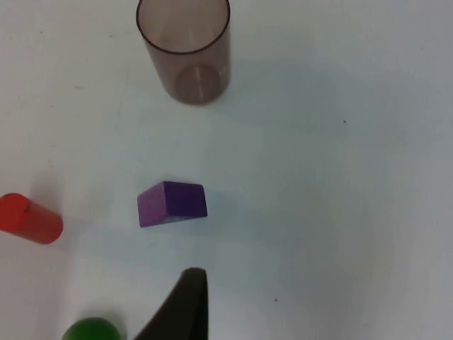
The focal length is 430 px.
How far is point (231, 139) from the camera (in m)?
0.389
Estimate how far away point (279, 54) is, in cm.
41.3
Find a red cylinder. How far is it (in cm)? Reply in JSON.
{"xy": [24, 219], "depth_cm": 31.6}
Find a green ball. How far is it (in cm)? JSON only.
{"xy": [90, 329], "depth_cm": 31.4}
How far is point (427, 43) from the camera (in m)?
0.409
